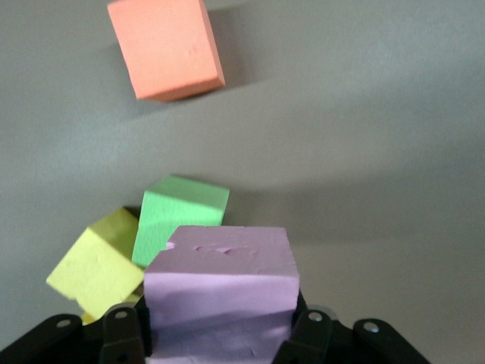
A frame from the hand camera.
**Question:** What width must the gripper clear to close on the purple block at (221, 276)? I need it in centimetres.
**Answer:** Best guess: 6.3 centimetres.

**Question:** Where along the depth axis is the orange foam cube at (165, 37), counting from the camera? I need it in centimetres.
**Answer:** 19.4 centimetres.

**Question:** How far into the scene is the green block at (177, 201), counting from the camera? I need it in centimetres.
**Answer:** Depth: 21.8 centimetres.

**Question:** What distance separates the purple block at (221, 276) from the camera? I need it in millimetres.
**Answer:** About 117 millimetres.

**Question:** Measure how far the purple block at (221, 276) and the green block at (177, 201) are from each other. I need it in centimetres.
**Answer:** It's about 11.2 centimetres.

